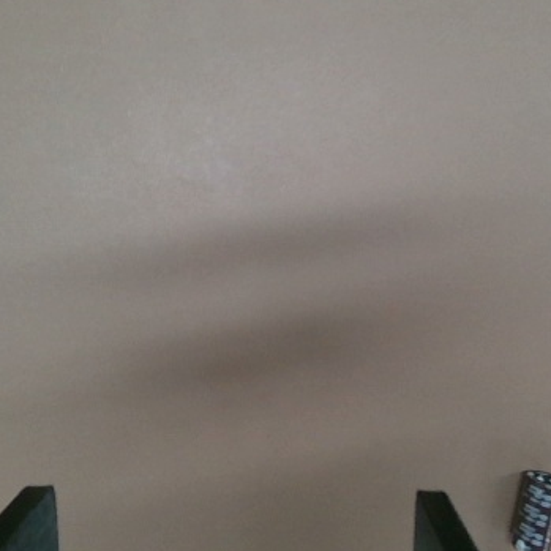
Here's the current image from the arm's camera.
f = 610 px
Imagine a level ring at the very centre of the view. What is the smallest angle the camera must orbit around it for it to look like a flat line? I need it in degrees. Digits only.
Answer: 81
